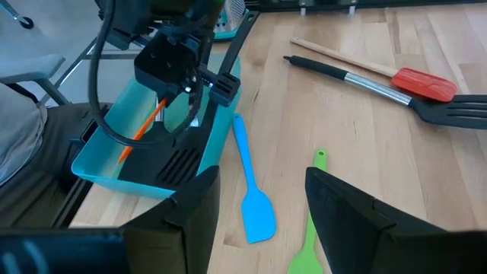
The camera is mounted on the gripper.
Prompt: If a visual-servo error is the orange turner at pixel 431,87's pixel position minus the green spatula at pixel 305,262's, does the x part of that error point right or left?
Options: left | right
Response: right

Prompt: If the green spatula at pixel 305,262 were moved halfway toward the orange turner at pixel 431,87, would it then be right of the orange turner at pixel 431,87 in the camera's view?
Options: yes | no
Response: no

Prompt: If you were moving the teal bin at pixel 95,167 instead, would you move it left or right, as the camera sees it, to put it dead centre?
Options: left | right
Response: right

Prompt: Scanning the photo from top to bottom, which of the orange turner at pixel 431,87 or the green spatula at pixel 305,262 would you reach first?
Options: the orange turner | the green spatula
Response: the orange turner

